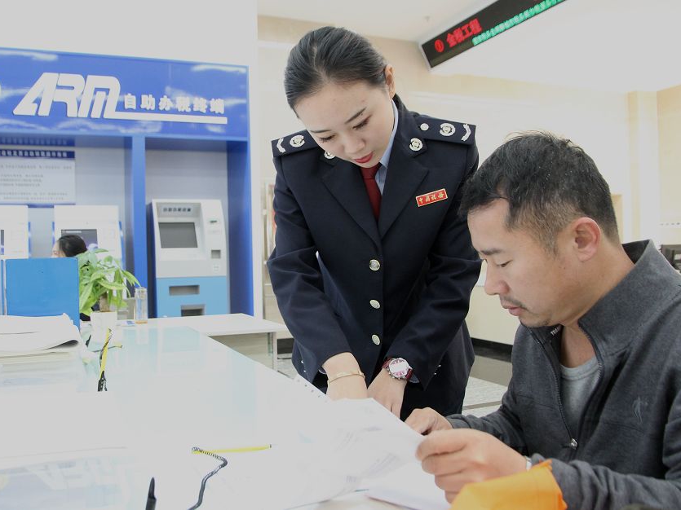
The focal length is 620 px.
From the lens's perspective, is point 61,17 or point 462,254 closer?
point 462,254

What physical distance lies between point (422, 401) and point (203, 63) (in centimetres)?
384

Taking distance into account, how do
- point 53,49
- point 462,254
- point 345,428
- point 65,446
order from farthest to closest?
point 53,49
point 462,254
point 65,446
point 345,428

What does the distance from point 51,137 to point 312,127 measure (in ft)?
12.5

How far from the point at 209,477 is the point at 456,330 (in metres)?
0.66

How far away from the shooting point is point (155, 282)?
477 centimetres

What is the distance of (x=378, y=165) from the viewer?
1473 mm

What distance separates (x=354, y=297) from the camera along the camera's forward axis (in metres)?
1.48

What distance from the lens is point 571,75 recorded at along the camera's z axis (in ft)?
25.3

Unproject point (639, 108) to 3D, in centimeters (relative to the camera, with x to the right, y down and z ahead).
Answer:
(412, -202, 863)

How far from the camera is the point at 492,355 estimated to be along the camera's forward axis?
6.33 m

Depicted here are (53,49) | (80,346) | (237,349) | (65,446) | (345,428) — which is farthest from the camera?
(53,49)

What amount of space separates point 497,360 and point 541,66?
3516 mm

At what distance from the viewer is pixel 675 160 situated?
8663 mm

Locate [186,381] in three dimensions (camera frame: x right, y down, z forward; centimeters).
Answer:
(-40, 33, 160)

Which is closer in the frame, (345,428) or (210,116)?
(345,428)

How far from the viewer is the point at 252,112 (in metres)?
4.84

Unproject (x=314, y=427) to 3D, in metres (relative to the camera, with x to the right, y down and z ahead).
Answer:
(-0.05, 0.30, 1.09)

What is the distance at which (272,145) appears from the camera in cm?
158

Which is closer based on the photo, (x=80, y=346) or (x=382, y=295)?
(x=382, y=295)

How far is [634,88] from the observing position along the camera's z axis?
8538 millimetres

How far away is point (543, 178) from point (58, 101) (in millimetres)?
4147

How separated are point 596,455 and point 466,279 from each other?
51cm
